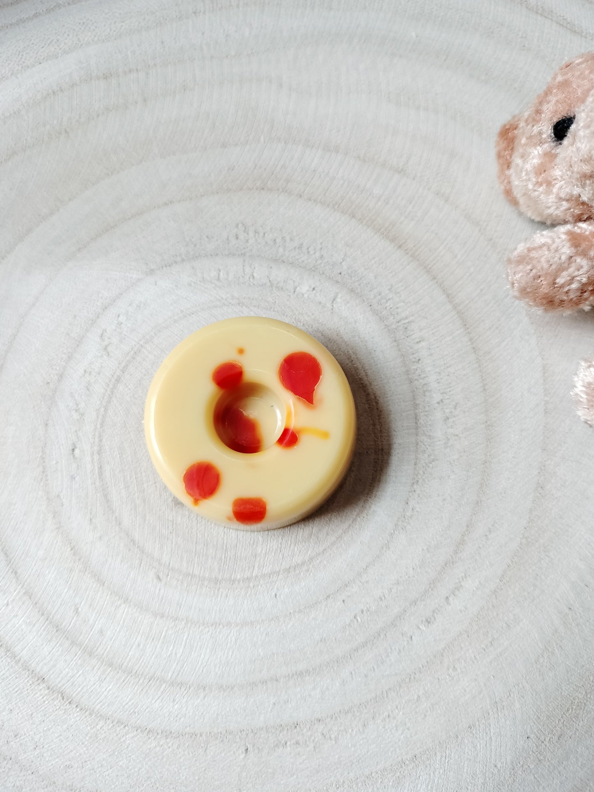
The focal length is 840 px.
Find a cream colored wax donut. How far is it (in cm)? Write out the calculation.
Pixel: (250, 422)
Endpoints: (182, 341), (318, 504)
Span in the image = √((318 - 182)² + (504 - 341)²) = 212 px
Actual span ≈ 4.3 cm
Distance = focal length · actual span / span in the image = 840 · 4.3 / 212 = 17.0 cm
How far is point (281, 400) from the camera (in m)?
0.172
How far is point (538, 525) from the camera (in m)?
0.173
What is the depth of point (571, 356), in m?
0.179
